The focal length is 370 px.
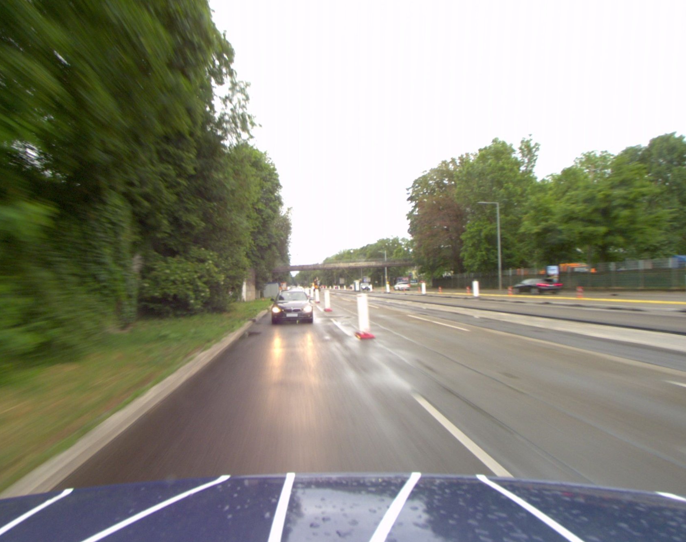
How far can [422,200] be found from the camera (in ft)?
209

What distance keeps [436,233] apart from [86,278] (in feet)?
208

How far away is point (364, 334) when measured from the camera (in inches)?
421

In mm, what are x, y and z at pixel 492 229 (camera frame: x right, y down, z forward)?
(18448, -5250, 51170)

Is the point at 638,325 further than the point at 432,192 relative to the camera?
No

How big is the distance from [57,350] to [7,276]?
236 cm

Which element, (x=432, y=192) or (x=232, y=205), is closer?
(x=232, y=205)

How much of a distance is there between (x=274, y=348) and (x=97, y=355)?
14.0 ft

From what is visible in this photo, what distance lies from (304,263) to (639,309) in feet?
203

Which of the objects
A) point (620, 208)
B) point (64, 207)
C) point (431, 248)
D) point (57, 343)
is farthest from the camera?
point (431, 248)

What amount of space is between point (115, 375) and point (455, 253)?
66.0 metres

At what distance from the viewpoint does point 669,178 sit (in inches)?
2573

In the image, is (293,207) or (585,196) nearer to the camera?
(585,196)

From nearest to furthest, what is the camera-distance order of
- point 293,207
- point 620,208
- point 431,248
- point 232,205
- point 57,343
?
1. point 57,343
2. point 232,205
3. point 620,208
4. point 293,207
5. point 431,248

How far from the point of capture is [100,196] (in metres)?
9.83

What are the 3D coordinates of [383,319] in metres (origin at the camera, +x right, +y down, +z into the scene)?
(1.33, 1.80, 13.95)

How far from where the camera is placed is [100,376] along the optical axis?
223 inches

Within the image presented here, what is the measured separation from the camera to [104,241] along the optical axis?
32.7 ft

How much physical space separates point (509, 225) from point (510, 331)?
167 ft

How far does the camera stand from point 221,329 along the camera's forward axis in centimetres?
1286

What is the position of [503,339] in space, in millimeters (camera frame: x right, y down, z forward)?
(3557, 1585, 9040)

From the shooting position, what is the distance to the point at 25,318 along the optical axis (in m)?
6.28

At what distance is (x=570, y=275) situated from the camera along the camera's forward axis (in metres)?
39.9
